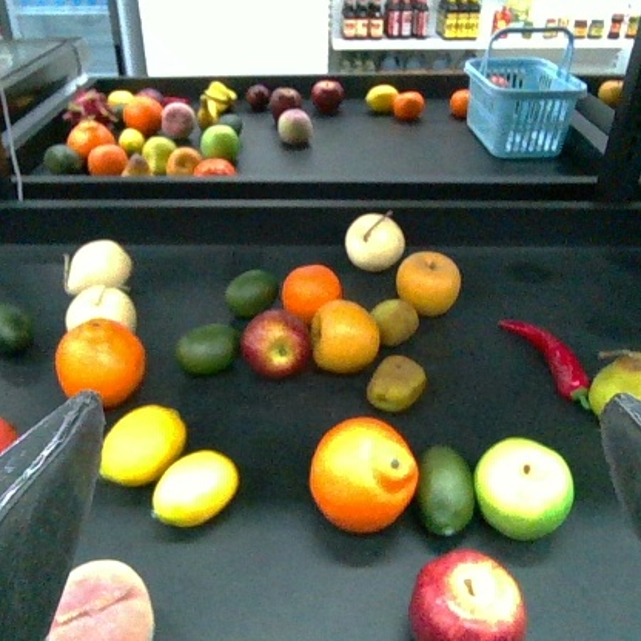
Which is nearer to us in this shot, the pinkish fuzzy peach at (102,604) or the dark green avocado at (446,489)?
The pinkish fuzzy peach.
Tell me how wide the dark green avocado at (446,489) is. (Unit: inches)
~2.0 in.
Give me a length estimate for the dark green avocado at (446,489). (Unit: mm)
~79 mm.
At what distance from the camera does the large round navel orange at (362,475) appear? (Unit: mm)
~507 mm.
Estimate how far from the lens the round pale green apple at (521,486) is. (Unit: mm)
~514 mm.
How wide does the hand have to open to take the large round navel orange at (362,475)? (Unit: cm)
~9.2 cm.
